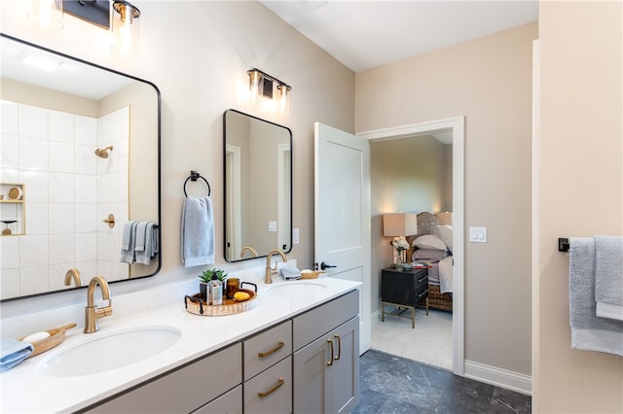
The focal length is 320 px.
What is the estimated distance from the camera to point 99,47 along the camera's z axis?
137 cm

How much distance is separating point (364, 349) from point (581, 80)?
2.55 m

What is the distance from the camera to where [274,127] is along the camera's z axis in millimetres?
2234

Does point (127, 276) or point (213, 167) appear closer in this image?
point (127, 276)

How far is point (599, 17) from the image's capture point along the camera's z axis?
3.90 ft

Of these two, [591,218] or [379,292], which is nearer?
[591,218]

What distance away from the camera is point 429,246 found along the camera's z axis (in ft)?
14.5

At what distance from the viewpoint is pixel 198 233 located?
1674 millimetres

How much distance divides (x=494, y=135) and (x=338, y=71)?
4.70 ft

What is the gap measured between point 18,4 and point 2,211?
750 mm

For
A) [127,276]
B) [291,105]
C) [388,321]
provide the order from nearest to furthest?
[127,276] < [291,105] < [388,321]

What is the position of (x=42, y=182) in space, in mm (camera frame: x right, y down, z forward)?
(-994, -92, 1186)

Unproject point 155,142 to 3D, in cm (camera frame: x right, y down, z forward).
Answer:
(-75, -31, 154)

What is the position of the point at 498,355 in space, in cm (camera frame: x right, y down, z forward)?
(144, 114, 246)

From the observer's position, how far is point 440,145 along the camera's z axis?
6.37 metres

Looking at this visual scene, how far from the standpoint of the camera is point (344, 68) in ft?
9.90

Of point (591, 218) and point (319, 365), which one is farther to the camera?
point (319, 365)

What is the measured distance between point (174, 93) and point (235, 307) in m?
1.11

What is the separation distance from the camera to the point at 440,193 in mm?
6355

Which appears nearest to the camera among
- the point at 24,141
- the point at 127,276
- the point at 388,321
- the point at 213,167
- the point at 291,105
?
the point at 24,141

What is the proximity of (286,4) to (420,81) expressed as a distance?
52.8 inches

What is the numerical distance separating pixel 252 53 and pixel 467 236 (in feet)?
6.96

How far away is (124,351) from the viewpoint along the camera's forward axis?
1.22 meters
